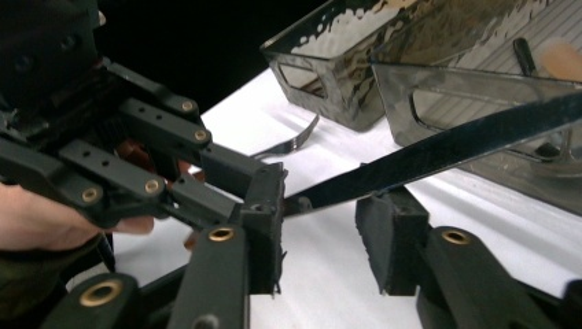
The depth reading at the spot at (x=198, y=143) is 13.8 cm.
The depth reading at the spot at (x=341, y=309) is 16.9 cm.
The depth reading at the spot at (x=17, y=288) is 20.2 cm.
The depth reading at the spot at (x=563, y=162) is 13.7 cm.
